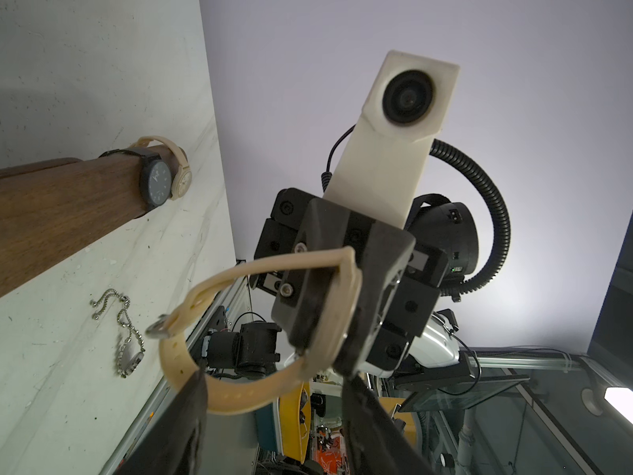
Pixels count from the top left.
Prompt: Can you tell me whether the pale watch located at (182, 181) is within 40 cm of the gripper's fingertips in a straight line? Yes or no?
Response: yes

Prompt: Answer with one object name: which is closer to the gripper's fingertips, the stand located at (8, 230) or the black watch located at (154, 181)?
Response: the stand

